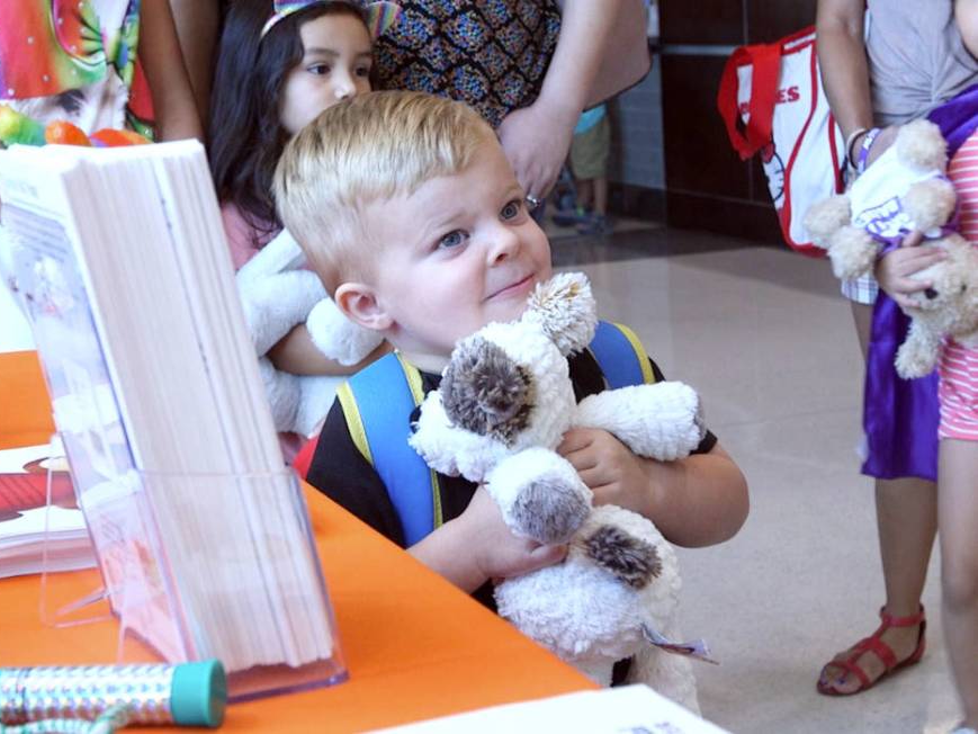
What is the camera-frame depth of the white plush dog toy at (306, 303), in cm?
324.9
